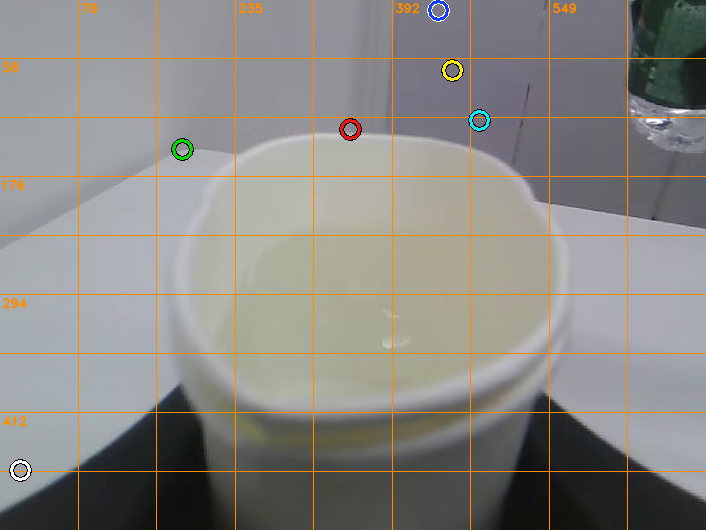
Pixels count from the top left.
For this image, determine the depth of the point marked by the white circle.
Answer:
0.26 m
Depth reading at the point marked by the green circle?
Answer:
0.65 m
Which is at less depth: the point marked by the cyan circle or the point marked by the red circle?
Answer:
the point marked by the red circle
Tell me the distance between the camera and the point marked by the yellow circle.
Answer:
1.47 m
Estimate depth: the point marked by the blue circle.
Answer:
1.41 m
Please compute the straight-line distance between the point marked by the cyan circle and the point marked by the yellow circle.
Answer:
0.15 m
